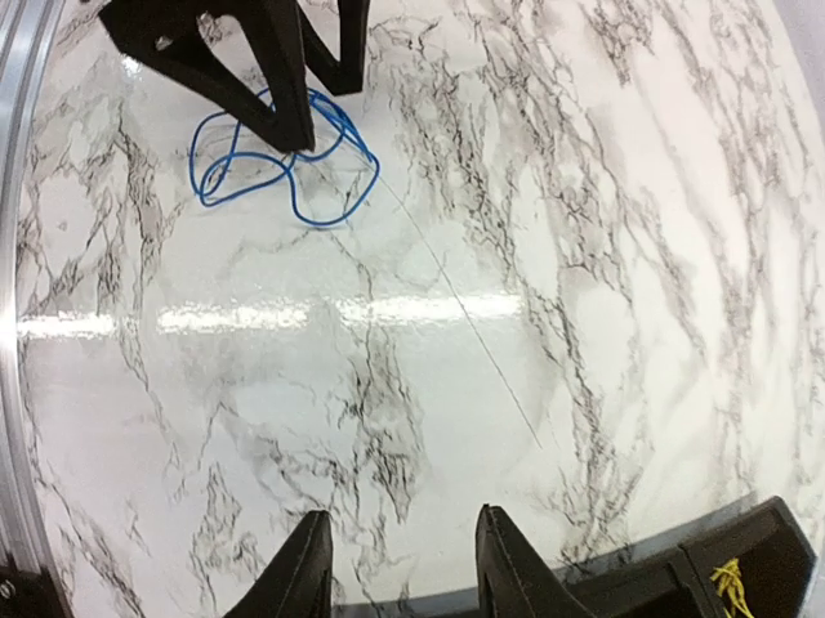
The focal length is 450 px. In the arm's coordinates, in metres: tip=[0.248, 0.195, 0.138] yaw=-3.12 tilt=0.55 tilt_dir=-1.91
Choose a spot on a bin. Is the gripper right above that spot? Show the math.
Bin: at (701, 565)
Going straight down, the gripper lands at: (352, 424)
Gap right in the image ≈ 0.208 m
Gap up in the image ≈ -0.109 m
Image right, in the arm's axes = (cos(yaw), sin(yaw)) = (cos(-3.12), sin(-3.12)) = (-1.000, -0.022)
Image up, in the arm's axes = (-sin(yaw), cos(yaw)) = (0.022, -1.000)
Move = gap right * image right + gap up * image up = 0.208 * (-1.000, -0.022) + (-0.109) * (0.022, -1.000) = (-0.210, 0.104) m
New position = tip + move = (0.248, 0.195) + (-0.210, 0.104) = (0.038, 0.299) m
Length of the move = sqrt((-0.210)^2 + 0.104^2) = 0.234 m
Lined up (within 0.02 m)? 0.234 >= 0.02, so no
